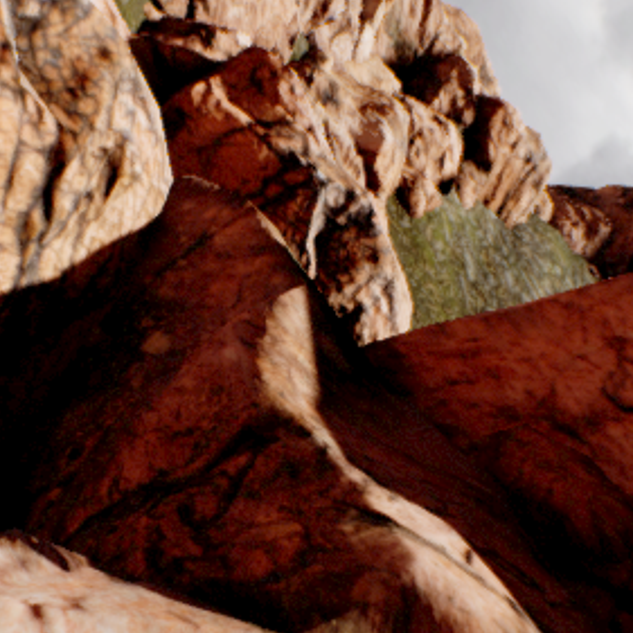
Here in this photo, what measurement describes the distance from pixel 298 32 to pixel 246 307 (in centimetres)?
2411

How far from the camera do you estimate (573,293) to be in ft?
73.6

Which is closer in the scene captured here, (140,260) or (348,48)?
(140,260)

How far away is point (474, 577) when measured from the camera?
10663 mm

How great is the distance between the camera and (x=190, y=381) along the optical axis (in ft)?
45.4

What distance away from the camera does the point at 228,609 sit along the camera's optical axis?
9.18 meters

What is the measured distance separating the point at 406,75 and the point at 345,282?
33.4 metres

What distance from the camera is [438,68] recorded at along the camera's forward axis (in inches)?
2052

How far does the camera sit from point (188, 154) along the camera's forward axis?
2335cm

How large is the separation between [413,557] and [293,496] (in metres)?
2.33

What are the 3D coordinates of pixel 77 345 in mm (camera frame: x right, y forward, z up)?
(-5908, 17478, -772)

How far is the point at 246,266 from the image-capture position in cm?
1870

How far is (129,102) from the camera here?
56.7 ft

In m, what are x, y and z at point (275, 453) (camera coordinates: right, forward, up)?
(-0.72, 12.27, -2.42)

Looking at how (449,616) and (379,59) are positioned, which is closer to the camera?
(449,616)

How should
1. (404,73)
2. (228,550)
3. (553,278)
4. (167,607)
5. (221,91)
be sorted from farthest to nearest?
1. (553,278)
2. (404,73)
3. (221,91)
4. (228,550)
5. (167,607)

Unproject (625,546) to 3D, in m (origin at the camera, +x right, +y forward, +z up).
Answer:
(7.51, 17.53, -5.68)

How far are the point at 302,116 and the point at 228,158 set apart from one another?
3.61 m

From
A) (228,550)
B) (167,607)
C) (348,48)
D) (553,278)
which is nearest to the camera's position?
(167,607)

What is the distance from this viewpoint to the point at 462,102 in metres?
51.8

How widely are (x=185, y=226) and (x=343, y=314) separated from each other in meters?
6.20

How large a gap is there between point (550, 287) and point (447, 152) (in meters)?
14.4
